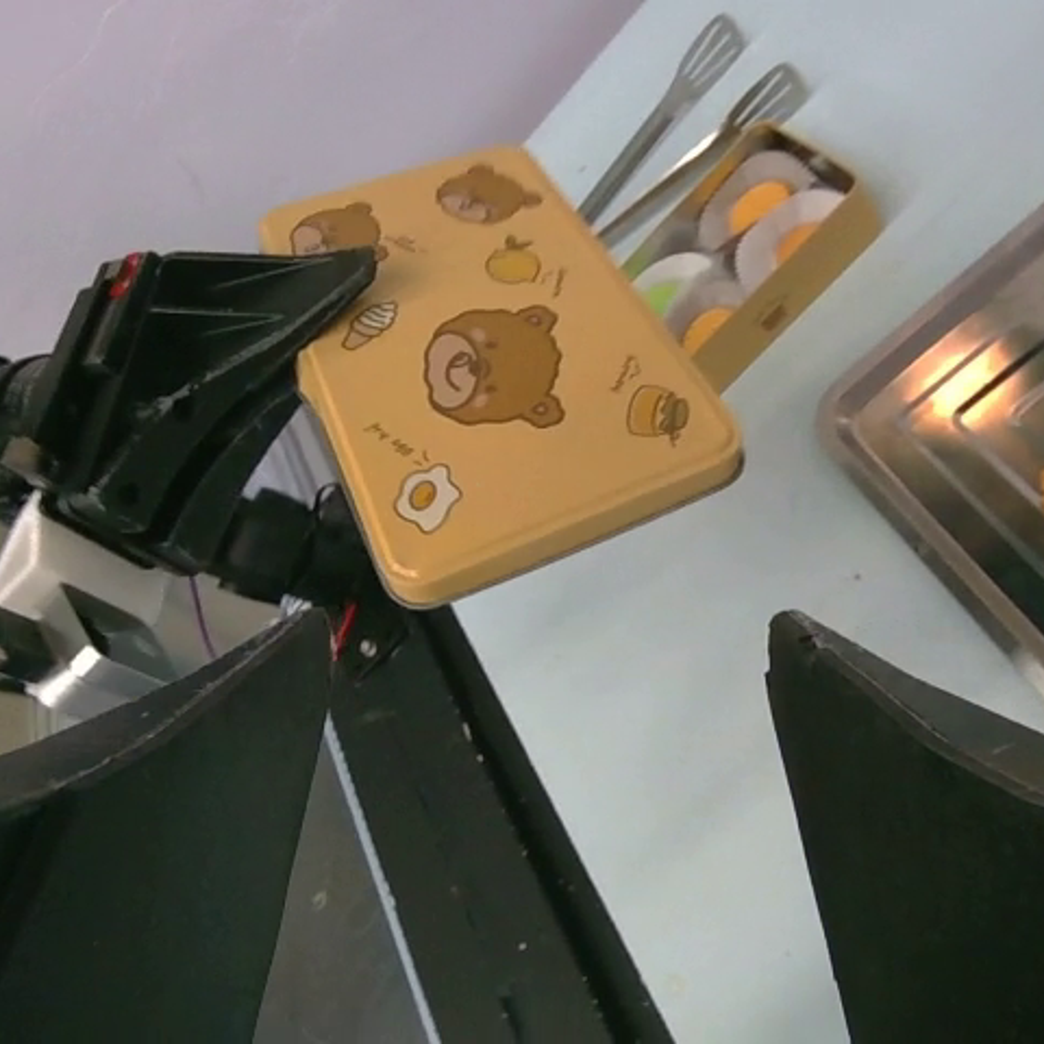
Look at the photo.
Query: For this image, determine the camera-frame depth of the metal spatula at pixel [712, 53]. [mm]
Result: 723
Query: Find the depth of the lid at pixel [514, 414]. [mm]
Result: 266
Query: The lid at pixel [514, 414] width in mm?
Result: 114
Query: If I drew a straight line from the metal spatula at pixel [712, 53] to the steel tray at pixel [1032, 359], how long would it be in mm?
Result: 422
